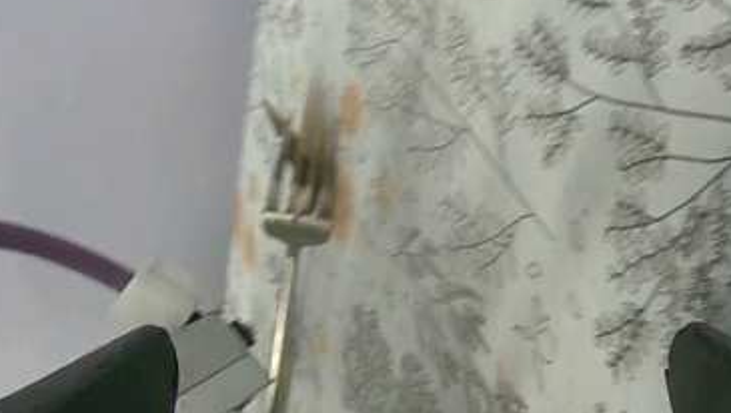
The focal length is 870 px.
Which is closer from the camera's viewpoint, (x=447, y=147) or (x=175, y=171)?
(x=447, y=147)

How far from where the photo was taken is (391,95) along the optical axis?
11.16 inches

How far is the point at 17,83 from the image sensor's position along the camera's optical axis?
50.0 centimetres

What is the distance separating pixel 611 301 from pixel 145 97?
40.6 centimetres

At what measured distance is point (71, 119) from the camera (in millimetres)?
524

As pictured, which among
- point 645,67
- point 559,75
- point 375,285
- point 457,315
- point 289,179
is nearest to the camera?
point 645,67

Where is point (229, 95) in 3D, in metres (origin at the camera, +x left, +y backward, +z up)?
(0.082, -0.540, 0.068)

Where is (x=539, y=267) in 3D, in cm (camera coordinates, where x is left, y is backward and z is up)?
(-4.1, -19.8, -1.4)

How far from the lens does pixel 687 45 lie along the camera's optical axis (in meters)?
0.15

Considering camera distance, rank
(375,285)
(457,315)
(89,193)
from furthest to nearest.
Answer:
(89,193) > (375,285) > (457,315)

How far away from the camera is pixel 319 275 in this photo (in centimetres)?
36.9

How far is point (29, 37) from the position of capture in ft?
1.59

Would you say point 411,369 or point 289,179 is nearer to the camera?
point 411,369

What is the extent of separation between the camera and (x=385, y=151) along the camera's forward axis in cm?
29.0

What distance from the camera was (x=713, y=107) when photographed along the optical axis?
5.60 inches

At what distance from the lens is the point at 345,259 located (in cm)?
33.6

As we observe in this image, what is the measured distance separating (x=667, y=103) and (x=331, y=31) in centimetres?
20.4

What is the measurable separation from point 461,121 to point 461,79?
11 millimetres

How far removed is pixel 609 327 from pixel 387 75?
0.14 m

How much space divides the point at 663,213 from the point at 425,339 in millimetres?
120

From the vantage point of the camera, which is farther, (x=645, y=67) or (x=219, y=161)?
(x=219, y=161)

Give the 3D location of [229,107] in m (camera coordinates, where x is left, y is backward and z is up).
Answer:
(0.083, -0.545, 0.061)

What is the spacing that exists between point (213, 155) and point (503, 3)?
37.8 centimetres
